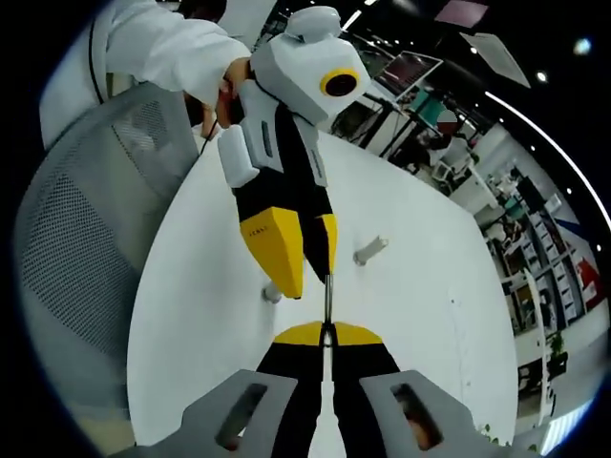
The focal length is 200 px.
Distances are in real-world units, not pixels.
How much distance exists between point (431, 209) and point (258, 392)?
0.685 m

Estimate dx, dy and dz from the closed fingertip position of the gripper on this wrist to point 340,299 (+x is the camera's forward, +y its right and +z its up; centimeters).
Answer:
(14.9, 2.8, -3.1)

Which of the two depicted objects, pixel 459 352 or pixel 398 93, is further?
pixel 398 93

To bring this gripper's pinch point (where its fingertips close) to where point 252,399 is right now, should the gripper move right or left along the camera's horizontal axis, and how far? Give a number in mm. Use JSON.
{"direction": "left", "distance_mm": 24}

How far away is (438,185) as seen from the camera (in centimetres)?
293.5

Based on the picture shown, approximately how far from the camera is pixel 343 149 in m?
0.542

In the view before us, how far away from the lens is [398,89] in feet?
1.686

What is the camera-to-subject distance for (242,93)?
0.091 metres

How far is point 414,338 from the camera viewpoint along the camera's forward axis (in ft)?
0.943

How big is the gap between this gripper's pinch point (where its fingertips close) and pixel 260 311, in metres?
0.122

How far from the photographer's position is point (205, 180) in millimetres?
285

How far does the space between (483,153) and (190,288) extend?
5.699m

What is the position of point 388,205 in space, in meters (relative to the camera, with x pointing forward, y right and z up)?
(0.471, 0.171, 0.068)

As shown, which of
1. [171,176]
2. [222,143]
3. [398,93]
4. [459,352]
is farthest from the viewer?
[398,93]

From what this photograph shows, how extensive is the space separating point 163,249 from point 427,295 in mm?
459

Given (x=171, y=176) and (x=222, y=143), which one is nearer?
(x=222, y=143)

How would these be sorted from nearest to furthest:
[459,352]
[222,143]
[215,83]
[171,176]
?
1. [222,143]
2. [215,83]
3. [171,176]
4. [459,352]

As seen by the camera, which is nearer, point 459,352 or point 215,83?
point 215,83

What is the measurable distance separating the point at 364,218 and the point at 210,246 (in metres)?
0.287

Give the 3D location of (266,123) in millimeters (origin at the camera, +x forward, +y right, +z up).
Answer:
(101, -29, 63)

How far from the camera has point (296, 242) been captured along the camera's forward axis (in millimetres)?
102

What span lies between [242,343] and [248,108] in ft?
0.714

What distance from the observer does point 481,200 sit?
2585 mm

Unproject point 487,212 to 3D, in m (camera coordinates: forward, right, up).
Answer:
(2.767, 3.130, 0.392)

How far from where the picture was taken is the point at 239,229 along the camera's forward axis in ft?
0.874

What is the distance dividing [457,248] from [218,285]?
0.662 metres

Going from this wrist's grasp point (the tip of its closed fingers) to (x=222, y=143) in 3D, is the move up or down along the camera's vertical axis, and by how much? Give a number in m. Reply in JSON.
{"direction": "up", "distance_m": 0.108}
